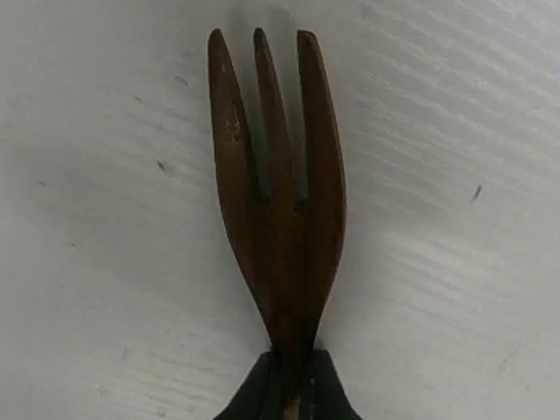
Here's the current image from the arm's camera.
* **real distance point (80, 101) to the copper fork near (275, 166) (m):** 0.04
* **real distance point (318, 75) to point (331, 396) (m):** 0.06
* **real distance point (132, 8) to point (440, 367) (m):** 0.10
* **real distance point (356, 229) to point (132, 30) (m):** 0.06
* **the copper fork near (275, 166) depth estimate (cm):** 12
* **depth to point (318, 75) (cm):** 11
